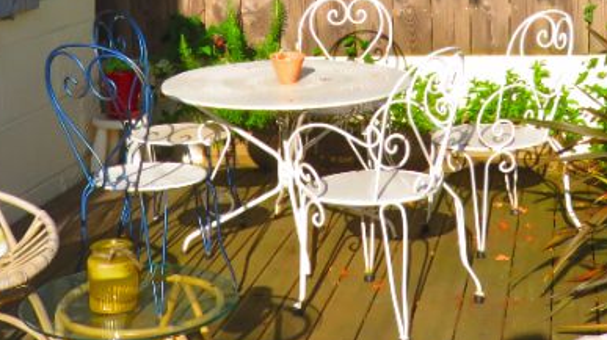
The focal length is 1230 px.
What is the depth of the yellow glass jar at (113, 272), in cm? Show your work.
Edges: (113, 238), (113, 316)
Real span ≈ 16.6 cm
Span in the image = 316 - 238 = 78 px
Distance from the camera = focal length × real span / span in the image = 1230 × 16.6 / 78 = 261.8 cm
